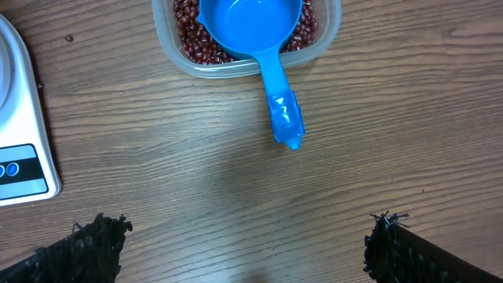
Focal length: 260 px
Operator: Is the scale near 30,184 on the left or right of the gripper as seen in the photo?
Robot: left
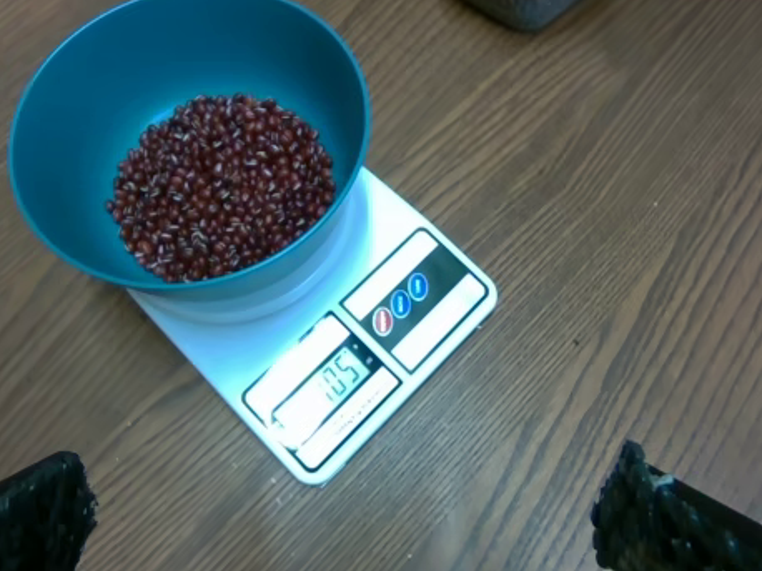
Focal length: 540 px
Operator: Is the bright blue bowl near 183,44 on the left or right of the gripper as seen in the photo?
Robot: left
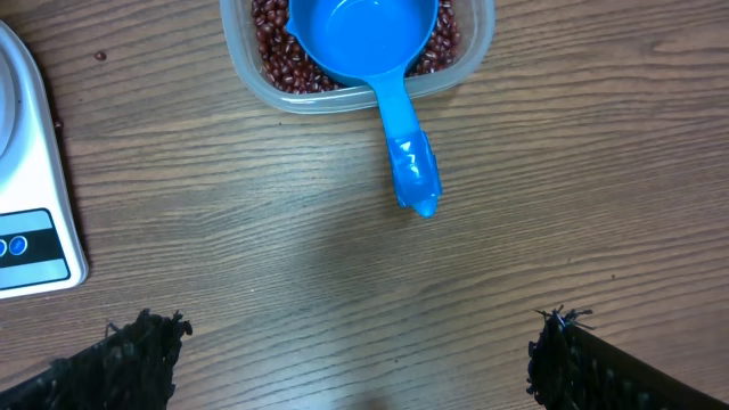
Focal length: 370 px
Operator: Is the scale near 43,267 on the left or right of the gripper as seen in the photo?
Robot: left
